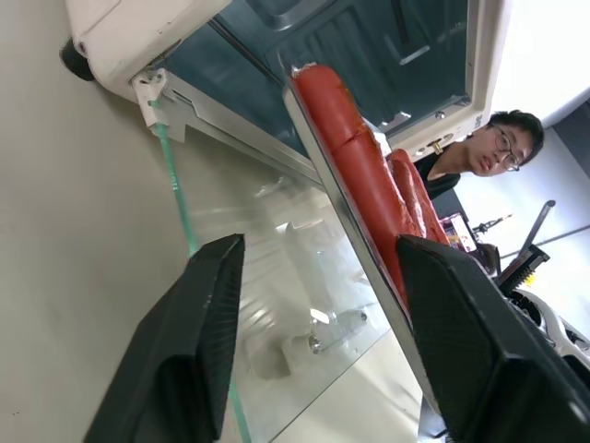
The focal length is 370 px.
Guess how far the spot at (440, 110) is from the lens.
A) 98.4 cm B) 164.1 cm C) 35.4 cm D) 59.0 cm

C)

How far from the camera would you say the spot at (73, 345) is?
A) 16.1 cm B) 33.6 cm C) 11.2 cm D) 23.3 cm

C)

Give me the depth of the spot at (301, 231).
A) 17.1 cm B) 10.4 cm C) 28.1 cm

C)

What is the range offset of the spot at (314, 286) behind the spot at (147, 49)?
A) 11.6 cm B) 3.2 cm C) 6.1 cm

A)

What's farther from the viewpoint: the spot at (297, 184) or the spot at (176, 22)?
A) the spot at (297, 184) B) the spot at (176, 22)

A)

